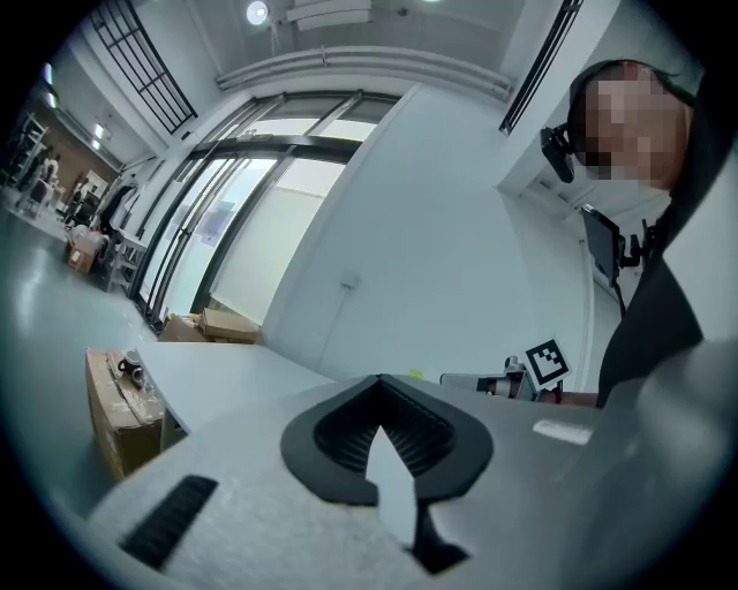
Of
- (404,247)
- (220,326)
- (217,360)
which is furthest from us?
(404,247)

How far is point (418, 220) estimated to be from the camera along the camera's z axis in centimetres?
105.2

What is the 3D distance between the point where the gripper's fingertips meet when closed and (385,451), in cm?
44.1

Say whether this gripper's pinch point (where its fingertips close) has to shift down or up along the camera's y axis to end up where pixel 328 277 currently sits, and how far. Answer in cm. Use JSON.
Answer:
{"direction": "up", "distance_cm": 14.4}

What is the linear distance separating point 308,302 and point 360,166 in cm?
108.6

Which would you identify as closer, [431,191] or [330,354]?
[330,354]

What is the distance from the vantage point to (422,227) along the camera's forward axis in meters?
1.041

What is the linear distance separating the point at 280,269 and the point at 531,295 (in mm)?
1876

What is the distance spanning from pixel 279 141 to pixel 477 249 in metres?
2.491

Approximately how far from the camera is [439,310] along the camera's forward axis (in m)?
0.930

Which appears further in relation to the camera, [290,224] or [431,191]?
[290,224]

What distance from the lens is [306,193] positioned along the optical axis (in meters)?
1.524

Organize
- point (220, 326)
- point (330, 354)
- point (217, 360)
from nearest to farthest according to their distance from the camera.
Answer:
point (217, 360) → point (220, 326) → point (330, 354)

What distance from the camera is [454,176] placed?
3.741ft

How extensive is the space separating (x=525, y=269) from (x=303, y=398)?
144.2 cm

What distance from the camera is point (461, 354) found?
0.877 m

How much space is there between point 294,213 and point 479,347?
179.0 centimetres

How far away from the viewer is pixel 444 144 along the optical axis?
123.5 cm

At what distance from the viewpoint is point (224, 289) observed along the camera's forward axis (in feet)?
4.358

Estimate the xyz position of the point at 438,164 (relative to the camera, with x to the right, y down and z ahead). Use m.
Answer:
(0.546, -1.043, 1.171)

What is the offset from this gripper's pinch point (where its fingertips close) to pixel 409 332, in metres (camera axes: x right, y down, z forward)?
(0.200, 0.160, 0.800)

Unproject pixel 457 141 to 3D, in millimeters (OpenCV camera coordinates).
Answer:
(825, -1460, 1255)

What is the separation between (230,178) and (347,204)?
193.8cm

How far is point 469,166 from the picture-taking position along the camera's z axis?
117.2 centimetres

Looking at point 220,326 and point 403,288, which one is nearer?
point 220,326

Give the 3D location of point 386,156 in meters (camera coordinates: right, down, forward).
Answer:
(0.126, -1.106, 1.193)

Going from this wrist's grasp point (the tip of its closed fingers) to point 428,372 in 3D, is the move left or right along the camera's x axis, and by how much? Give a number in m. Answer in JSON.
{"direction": "right", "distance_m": 0.298}
